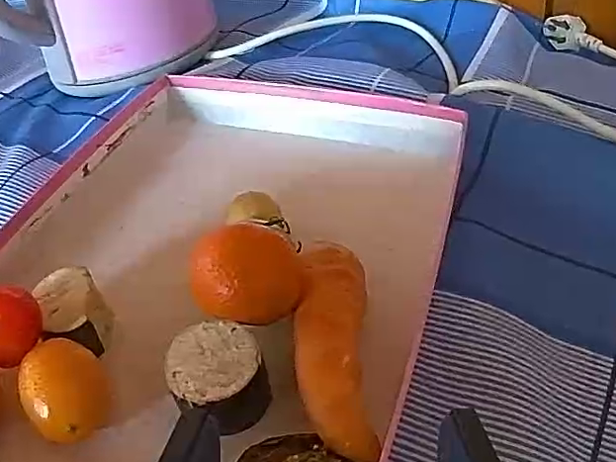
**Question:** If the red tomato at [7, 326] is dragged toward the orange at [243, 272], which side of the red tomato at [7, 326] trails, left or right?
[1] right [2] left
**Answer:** 2

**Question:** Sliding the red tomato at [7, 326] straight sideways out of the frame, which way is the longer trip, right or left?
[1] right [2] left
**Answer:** 1

